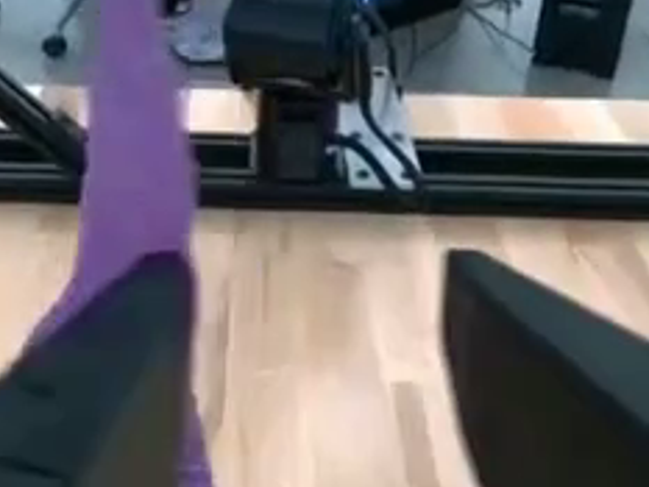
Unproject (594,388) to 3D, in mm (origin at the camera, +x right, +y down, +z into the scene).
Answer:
(21, 11, 74)

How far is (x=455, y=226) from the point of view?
0.618m

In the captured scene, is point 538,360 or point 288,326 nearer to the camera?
point 538,360

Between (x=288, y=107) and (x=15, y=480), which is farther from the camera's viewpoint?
(x=288, y=107)

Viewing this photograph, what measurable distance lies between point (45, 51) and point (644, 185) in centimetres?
212.9

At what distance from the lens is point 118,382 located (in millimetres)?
72

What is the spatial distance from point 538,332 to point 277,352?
0.426m

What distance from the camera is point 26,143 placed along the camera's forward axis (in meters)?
0.635

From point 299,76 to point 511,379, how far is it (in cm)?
49.1

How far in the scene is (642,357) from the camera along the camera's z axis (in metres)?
0.081

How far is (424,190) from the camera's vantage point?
2.024 feet

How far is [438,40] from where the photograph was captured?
2.689m

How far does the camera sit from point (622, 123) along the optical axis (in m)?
0.750

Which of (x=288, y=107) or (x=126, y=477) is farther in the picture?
(x=288, y=107)

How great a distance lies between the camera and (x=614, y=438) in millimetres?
72

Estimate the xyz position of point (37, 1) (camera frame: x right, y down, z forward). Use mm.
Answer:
(-926, -780, 2770)

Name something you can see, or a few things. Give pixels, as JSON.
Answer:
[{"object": "loose purple strip", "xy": [137, 185]}]

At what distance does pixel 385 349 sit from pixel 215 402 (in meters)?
0.101
